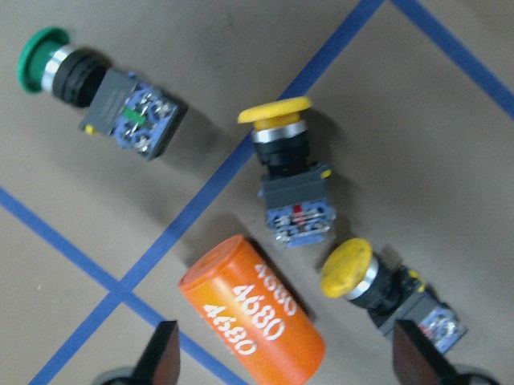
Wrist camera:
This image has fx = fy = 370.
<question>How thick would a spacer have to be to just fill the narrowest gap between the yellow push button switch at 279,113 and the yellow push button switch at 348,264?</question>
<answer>7.3 cm</answer>
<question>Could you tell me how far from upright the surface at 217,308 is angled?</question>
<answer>80°</answer>
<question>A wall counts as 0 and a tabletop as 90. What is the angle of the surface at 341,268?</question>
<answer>9°</answer>
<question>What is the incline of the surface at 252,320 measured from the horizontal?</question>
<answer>13°</answer>
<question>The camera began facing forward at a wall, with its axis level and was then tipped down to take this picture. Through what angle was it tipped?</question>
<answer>79°</answer>
